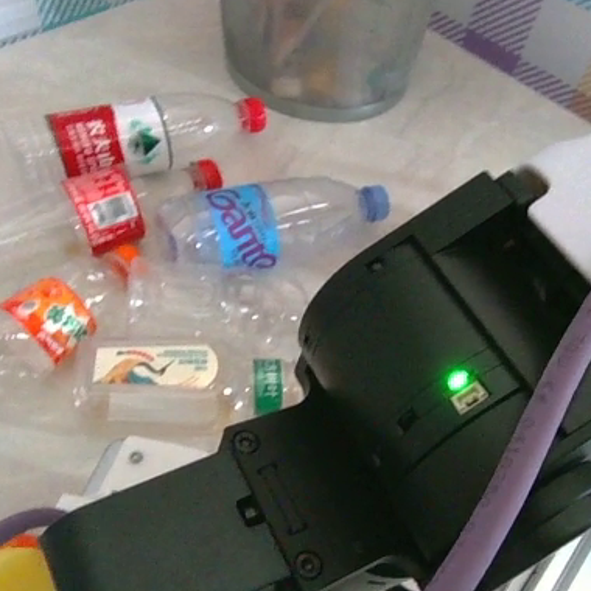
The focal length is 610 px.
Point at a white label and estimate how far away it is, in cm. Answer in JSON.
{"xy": [159, 370], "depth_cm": 39.1}
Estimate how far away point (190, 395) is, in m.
0.391
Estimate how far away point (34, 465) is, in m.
0.403
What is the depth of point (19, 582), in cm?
8.4
